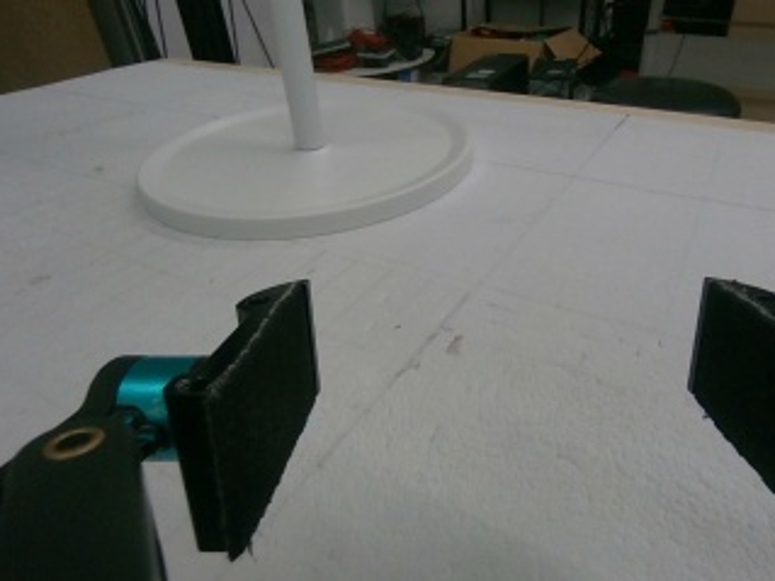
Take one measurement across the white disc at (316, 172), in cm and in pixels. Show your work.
Real span ≈ 19.3 cm
Endpoints: (139, 179), (469, 166)
Span in pixels = √((469 - 139)² + (179 - 166)²) = 330 px
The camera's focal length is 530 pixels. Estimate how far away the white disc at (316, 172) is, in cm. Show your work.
Distance from the camera = focal length · real span / span in pixels = 530 · 19.3 / 330 = 31.0 cm
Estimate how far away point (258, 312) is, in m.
0.09
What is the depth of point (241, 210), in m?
0.27
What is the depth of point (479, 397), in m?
0.17
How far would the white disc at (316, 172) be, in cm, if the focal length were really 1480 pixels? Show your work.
Distance from the camera = focal length · real span / span in pixels = 1480 · 19.3 / 330 = 86.6 cm
